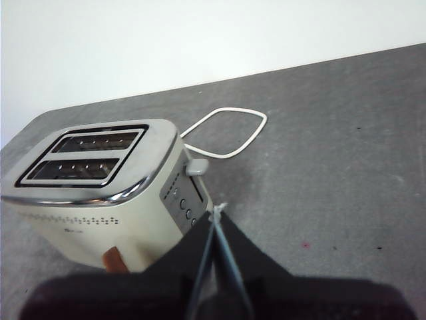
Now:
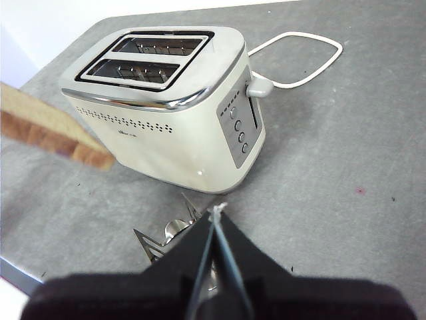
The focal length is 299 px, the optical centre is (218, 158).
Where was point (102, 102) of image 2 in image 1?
[45, 204]
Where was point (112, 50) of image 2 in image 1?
[52, 151]
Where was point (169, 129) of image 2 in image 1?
[115, 221]
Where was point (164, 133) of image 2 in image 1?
[110, 225]
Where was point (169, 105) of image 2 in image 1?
[112, 198]
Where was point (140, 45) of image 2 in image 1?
[80, 142]
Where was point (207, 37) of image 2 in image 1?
[142, 130]
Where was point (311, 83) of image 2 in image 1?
[246, 150]
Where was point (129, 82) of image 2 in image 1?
[70, 182]
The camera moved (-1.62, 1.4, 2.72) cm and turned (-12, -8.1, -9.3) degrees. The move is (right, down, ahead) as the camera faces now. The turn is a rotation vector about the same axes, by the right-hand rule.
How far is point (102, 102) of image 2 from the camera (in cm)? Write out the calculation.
Same point in image 1: (45, 204)
Lens distortion: small
Corrected for the turn = (45, 204) rotated by (12, 8.1, 9.3) degrees = (98, 117)
Disparity in y = 117 - 102 = 15 px
Pixels from centre = 117 - 158 = -41 px
Depth = (focal length * move down - pixels from centre * move ahead) / disparity = (299 * 1.4 - (-41) * 2.72) / 15 = (418.6 - (-111.52)) / 15 = 530.12 / 15 = 35.3 cm
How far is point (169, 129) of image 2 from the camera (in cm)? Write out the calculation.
Same point in image 1: (115, 221)
Lens distortion: small
Corrected for the turn = (115, 221) rotated by (12, 8.1, 9.3) degrees = (158, 143)
Disparity in y = 143 - 129 = 14 px
Pixels from centre = 143 - 158 = -15 px
Depth = (focal length * move down - pixels from centre * move ahead) / disparity = (299 * 1.4 - (-15) * 2.72) / 14 = (418.6 - (-40.8)) / 14 = 459.4 / 14 = 32.8 cm
